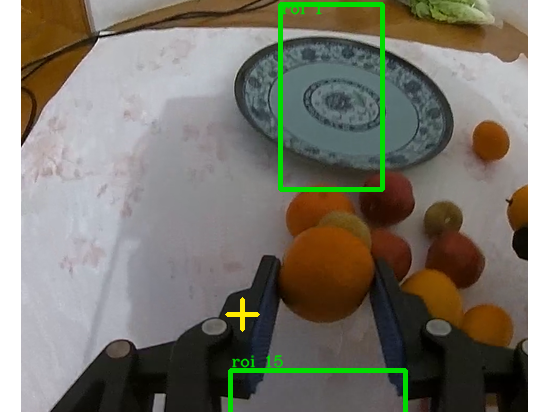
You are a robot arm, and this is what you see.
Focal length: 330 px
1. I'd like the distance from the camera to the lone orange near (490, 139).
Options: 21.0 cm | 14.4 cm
21.0 cm
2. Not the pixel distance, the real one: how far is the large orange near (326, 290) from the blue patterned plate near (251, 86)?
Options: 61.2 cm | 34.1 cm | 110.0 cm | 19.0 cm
19.0 cm
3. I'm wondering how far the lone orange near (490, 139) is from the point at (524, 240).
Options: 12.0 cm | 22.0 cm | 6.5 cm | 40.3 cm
12.0 cm
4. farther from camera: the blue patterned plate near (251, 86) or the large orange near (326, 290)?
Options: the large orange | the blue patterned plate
the blue patterned plate
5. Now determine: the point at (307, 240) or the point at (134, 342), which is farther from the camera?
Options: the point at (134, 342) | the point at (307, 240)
the point at (134, 342)
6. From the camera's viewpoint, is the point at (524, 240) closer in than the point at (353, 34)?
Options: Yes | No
Yes
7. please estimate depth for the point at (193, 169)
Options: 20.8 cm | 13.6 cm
20.8 cm
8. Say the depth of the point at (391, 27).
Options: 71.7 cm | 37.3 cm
37.3 cm
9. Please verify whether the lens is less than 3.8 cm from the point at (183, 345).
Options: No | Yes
No
